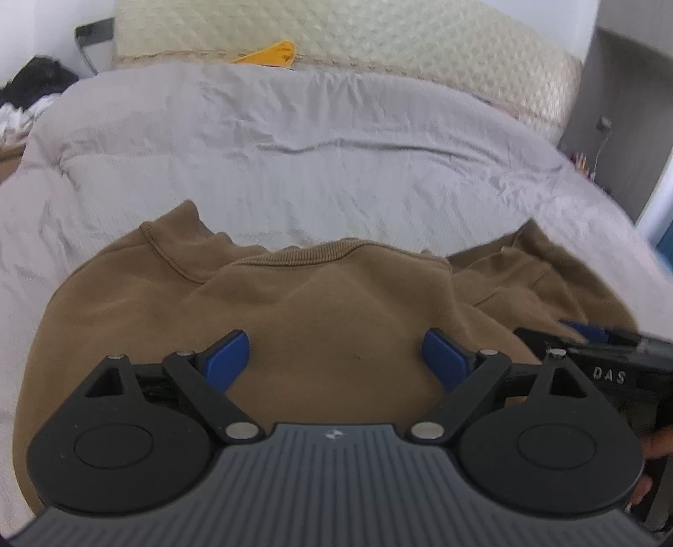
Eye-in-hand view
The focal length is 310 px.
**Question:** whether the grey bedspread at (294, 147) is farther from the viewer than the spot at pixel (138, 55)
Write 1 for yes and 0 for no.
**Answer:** 0

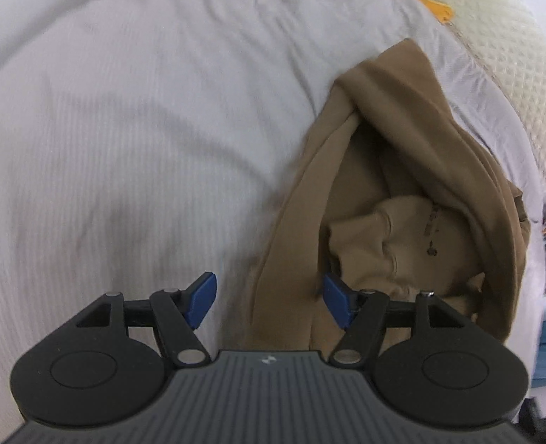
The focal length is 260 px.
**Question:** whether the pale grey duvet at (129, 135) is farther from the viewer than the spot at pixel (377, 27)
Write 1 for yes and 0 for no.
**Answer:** 0

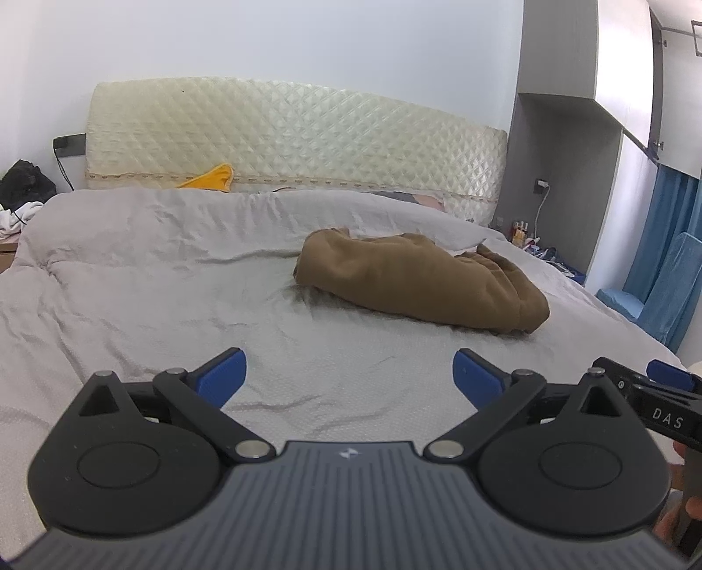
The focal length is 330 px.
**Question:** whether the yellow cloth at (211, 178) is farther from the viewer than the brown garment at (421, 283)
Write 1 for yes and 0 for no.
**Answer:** 1

